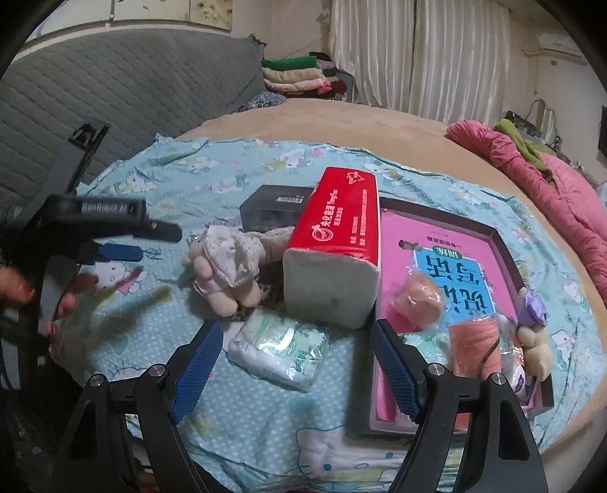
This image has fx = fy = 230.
Seen from the camera, pixel 317,277 lies at a depth of 7 inches.
Seen from the camera, pixel 219,70 lies at a depth of 36 inches.
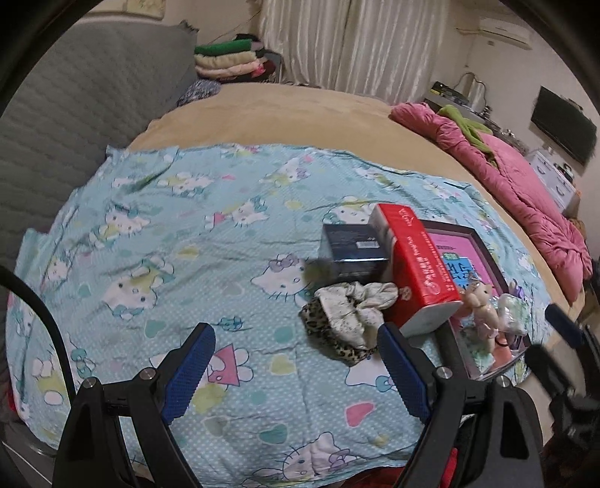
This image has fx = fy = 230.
Seen from the camera, pixel 271,252 lies at a depth of 14 inches.
Seen from the camera, pixel 316,217 lies at a depth of 16 inches.
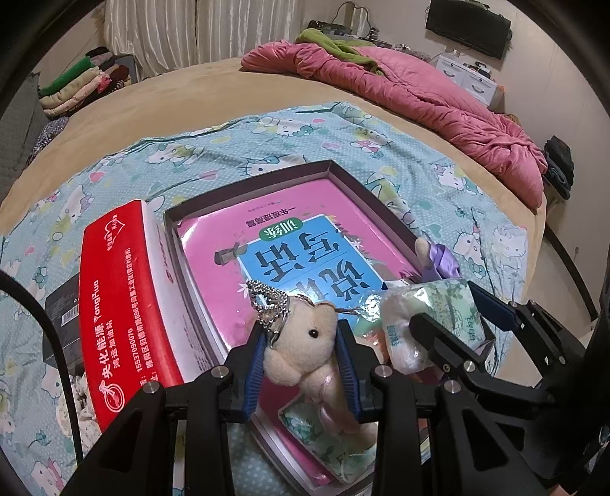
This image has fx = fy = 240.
Seen from the camera, pixel 393,214 lies at a depth of 10 inches.
Seen from the camera, pixel 344,84 lies at a depth of 24 inches.
